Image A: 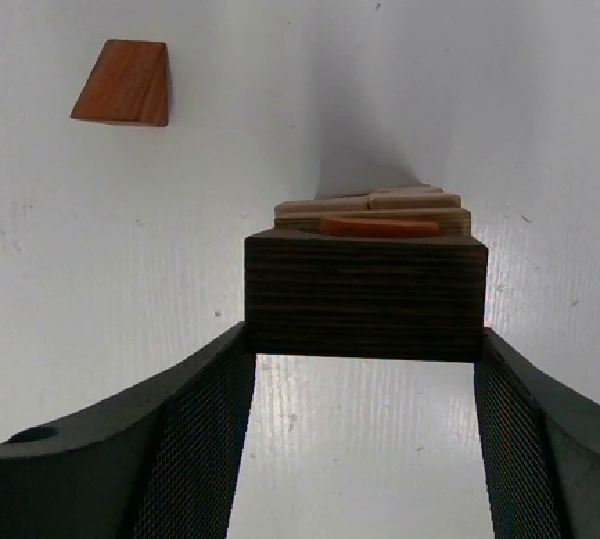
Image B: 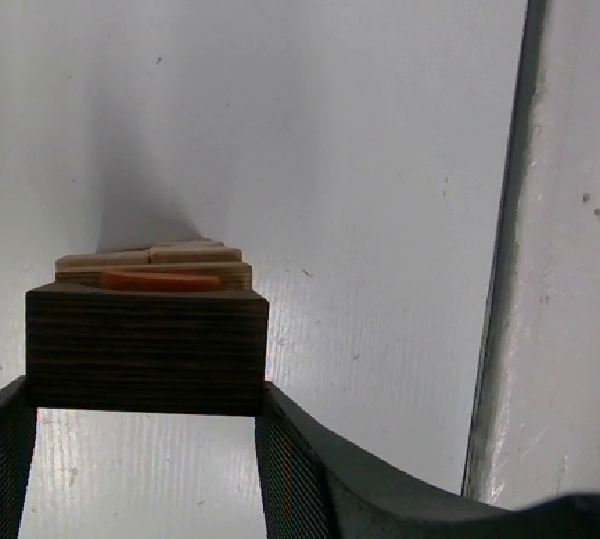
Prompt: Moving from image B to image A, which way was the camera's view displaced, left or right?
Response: left

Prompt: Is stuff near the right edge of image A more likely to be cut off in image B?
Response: no

